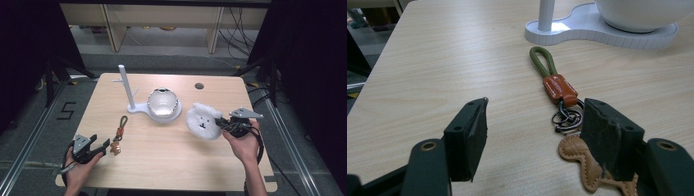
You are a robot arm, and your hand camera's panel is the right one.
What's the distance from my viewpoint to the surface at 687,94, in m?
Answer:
Depth: 0.184 meters.
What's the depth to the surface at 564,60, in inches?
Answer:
Somewhere near 8.9 inches.
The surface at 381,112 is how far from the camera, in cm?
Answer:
The camera is 15.6 centimeters from the surface at 381,112.
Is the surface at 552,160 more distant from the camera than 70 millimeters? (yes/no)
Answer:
Yes.
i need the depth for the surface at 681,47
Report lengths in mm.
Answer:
Maybe 262 millimeters.
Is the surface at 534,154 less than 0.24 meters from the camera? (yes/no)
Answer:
Yes.
